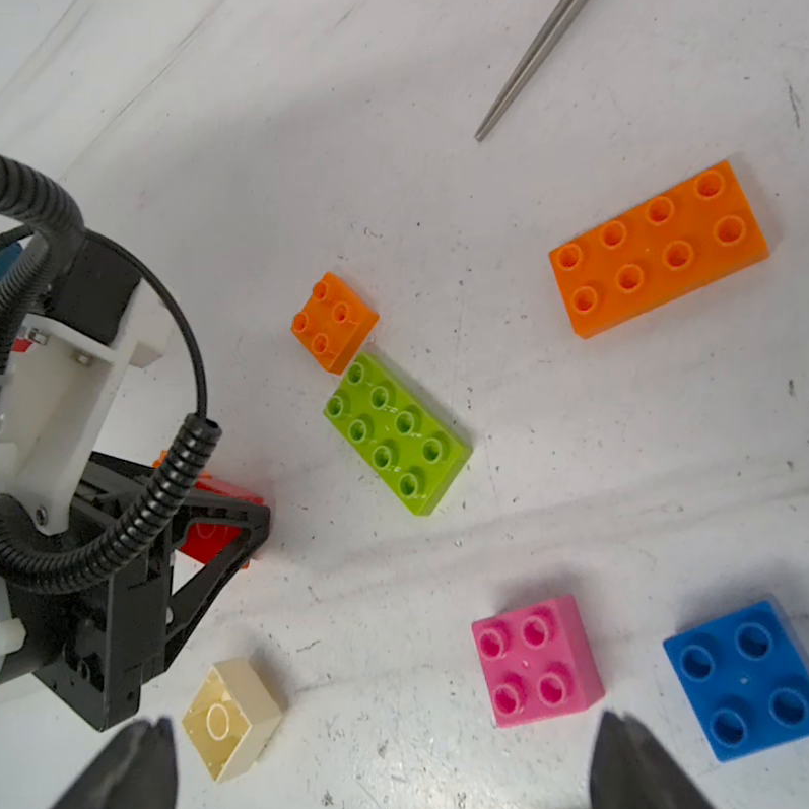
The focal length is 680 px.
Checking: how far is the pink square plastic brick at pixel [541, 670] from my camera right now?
About 8.6 inches.
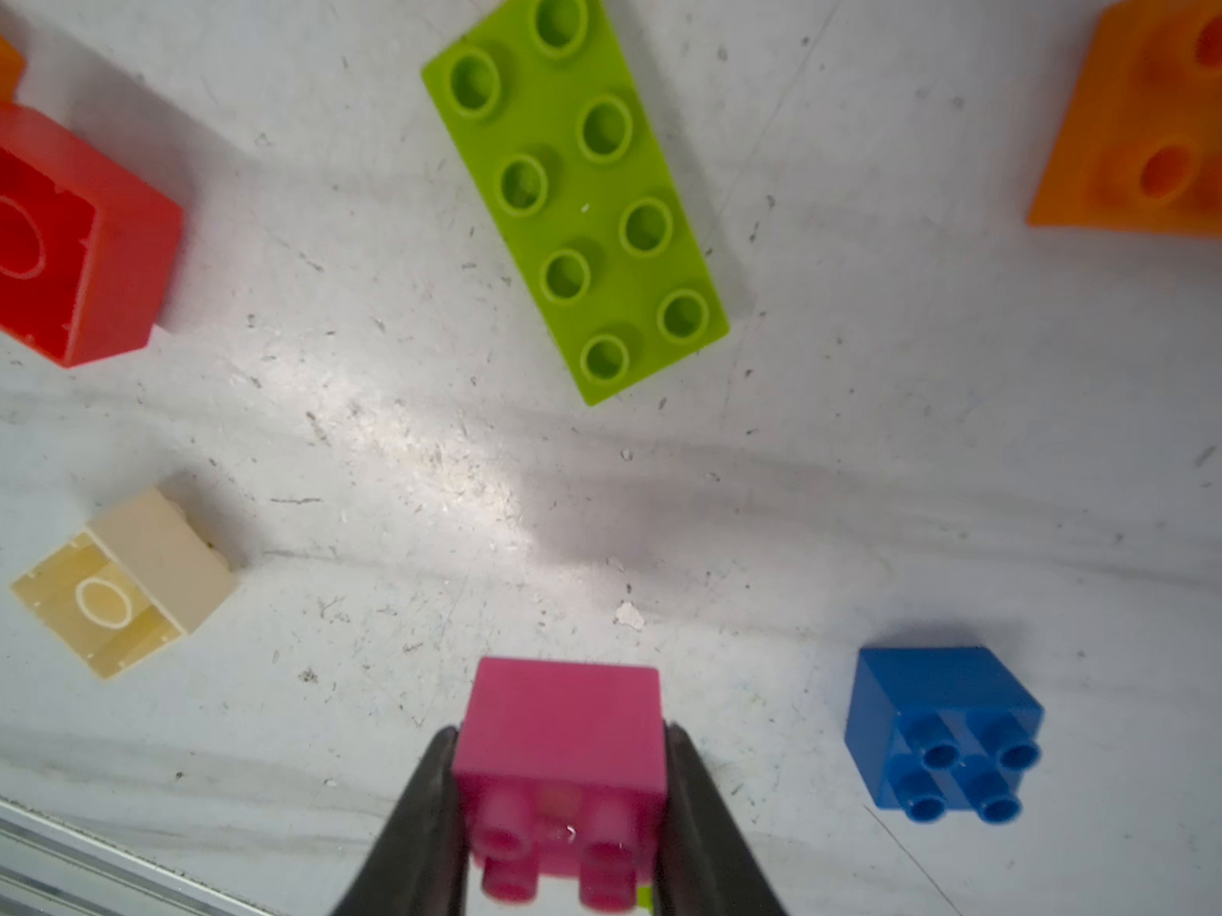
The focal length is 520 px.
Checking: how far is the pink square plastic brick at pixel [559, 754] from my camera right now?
About 3.0 inches.
